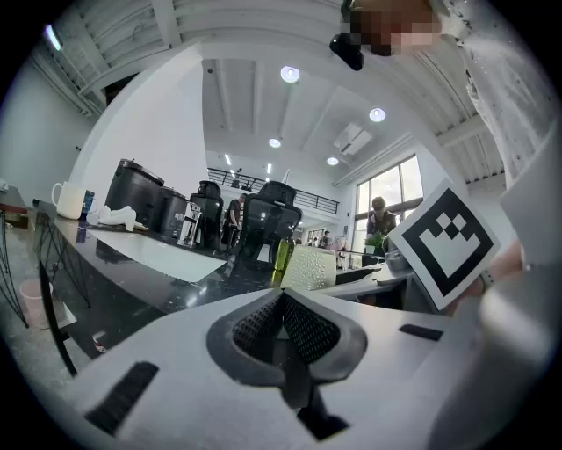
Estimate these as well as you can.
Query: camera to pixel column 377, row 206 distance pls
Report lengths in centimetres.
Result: Roughly 141 centimetres from the viewpoint.
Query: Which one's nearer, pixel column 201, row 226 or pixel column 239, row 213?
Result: Pixel column 201, row 226 is closer to the camera.
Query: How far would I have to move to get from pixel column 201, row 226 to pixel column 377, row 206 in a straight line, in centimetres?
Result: They're about 207 centimetres apart.
